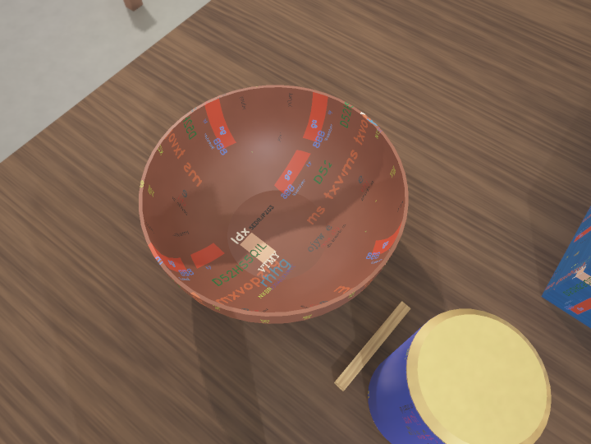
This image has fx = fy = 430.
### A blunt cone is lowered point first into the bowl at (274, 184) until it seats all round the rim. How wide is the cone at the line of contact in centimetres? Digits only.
17.9

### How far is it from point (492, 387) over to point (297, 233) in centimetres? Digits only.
20.0

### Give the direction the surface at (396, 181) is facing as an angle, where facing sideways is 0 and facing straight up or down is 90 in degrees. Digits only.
4

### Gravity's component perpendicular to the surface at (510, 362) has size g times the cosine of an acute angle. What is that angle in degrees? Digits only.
0

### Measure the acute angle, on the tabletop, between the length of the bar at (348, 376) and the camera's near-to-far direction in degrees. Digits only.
42

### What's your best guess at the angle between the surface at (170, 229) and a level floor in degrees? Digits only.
62

